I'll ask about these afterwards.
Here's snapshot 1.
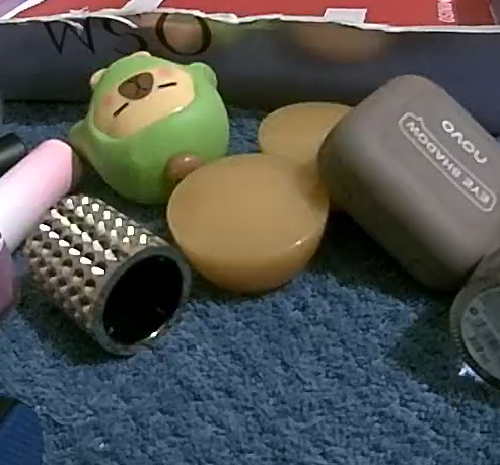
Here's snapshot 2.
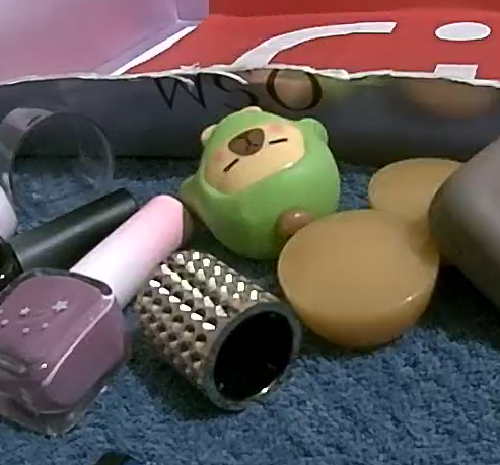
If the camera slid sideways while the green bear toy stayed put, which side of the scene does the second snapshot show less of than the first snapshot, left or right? Right.
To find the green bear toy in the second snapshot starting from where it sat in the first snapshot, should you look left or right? Right.
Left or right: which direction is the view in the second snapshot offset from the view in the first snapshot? Left.
